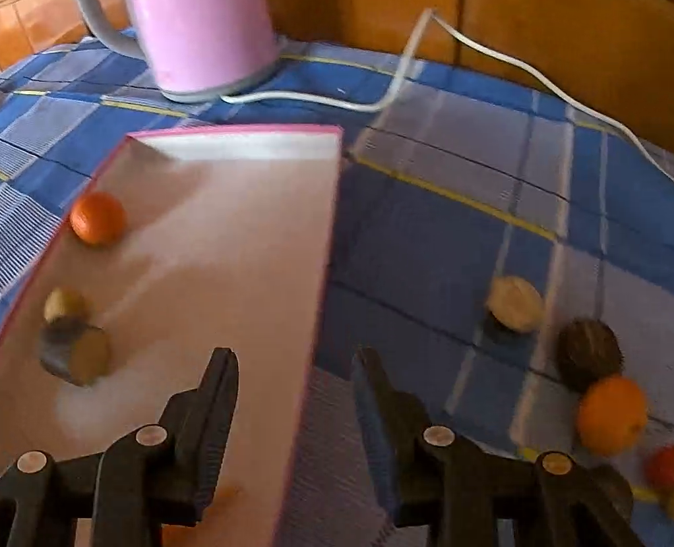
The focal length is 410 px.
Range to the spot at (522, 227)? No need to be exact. Along the camera's viewing axis, the spot at (522, 227) is 0.27 metres out.
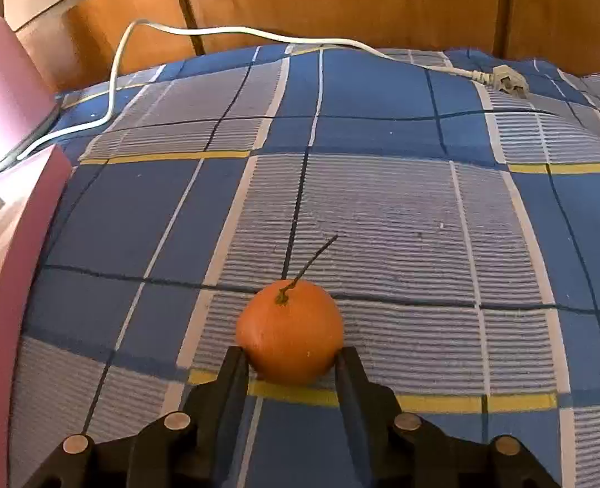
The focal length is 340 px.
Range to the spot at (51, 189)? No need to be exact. Along the camera's viewing axis, the spot at (51, 189) is 0.22 metres out.
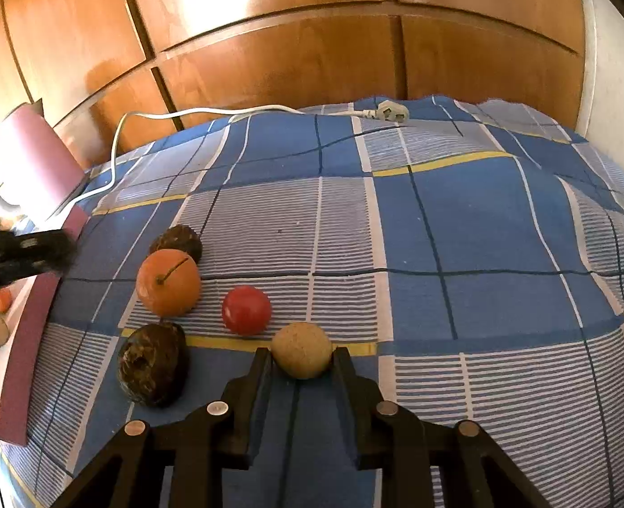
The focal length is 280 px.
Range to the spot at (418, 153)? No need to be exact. Along the camera's viewing axis, the spot at (418, 153) is 0.22 metres out.
